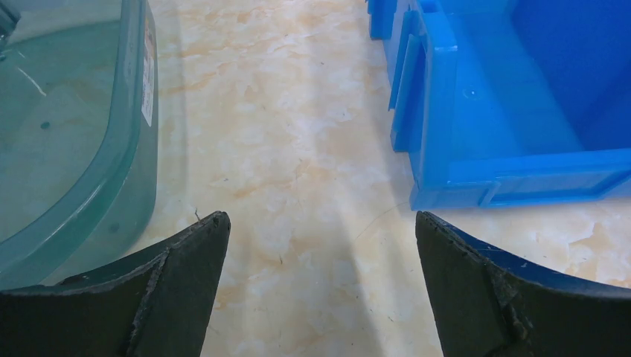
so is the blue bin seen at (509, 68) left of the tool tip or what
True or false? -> False.
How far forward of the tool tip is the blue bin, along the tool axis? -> Approx. 17.2 cm.
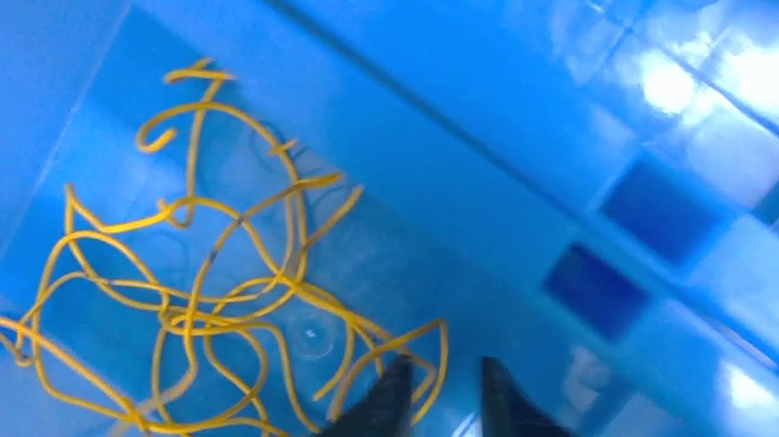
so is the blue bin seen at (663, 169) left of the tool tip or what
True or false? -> False.
